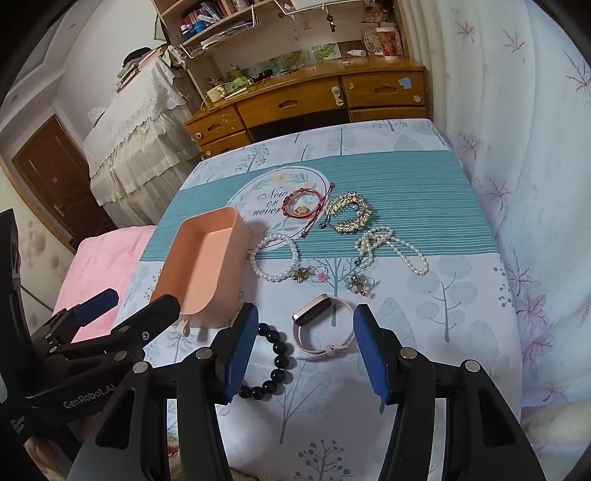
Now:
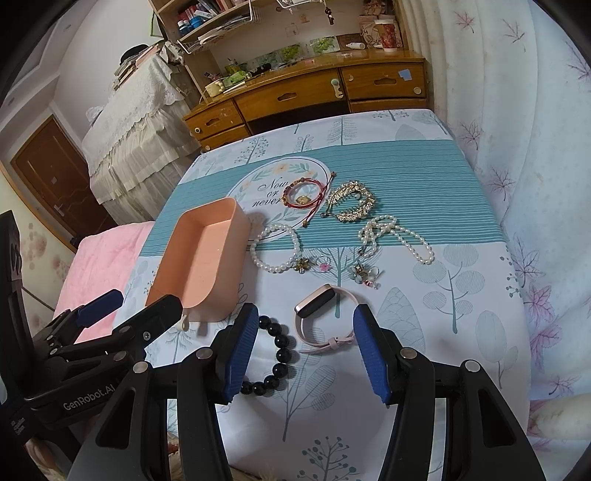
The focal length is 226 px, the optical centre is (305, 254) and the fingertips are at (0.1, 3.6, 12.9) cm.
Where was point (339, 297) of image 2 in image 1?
[335, 307]
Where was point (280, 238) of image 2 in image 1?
[279, 247]
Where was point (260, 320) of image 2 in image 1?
[260, 327]
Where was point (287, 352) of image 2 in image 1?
[285, 359]
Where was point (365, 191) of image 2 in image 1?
[362, 203]
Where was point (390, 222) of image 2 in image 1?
[387, 234]
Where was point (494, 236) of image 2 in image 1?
[488, 247]
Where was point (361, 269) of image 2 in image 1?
[357, 280]
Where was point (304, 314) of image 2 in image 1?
[302, 322]
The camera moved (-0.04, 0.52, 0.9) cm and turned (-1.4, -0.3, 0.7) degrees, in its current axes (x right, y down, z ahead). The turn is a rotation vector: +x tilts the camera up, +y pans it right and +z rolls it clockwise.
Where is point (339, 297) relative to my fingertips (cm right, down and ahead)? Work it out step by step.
Match in image 1: (335, 307)
Lens distortion: small
Corrected for the turn = (335, 307) rotated by (1.4, 0.3, -0.7) degrees = (337, 301)
Parallax in y = 301 − 297 = 4 px, too small to triangulate
Estimated depth ≈ 23.0 cm
Right of the camera = (x − centre x) × depth / focal length = (339 − 305) × 23.0 / 226 = 3.5 cm
Down from the camera = (y − centre y) × depth / focal length = (297 − 254) × 23.0 / 226 = 4.4 cm
From the fingertips = (right, down, depth) − fingertips = (3.5, 4.4, 23.0) − (0.1, 3.6, 12.9) = (3.4, 0.8, 10.1) cm
Would the fingertips close on that exact spot? no
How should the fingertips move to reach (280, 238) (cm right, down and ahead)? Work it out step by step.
Match in image 1: (279, 247)
Lens distortion: small
Corrected for the turn = (279, 247) rotated by (1.4, 0.3, -0.7) degrees = (280, 242)
Parallax in y = 242 − 238 = 4 px, too small to triangulate
Estimated depth ≈ 30.0 cm
Right of the camera = (x − centre x) × depth / focal length = (280 − 305) × 30.0 / 226 = -3.3 cm
Down from the camera = (y − centre y) × depth / focal length = (238 − 254) × 30.0 / 226 = -2.1 cm
From the fingertips = (right, down, depth) − fingertips = (-3.3, -2.1, 30.0) − (0.1, 3.6, 12.9) = (-3.4, -5.7, 17.1) cm
Would the fingertips close on that exact spot? no
